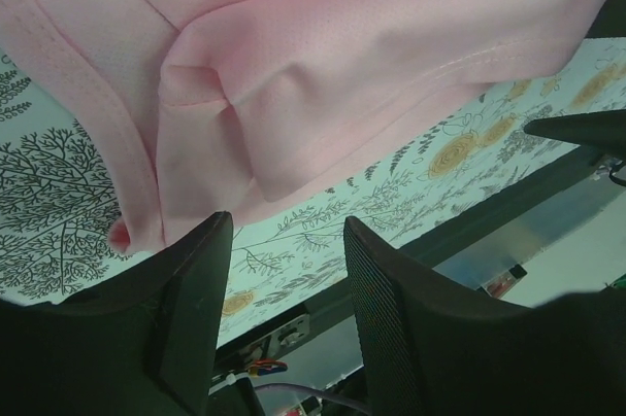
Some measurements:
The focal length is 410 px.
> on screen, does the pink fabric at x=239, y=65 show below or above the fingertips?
above
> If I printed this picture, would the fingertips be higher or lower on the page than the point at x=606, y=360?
higher
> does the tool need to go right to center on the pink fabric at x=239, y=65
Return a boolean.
false
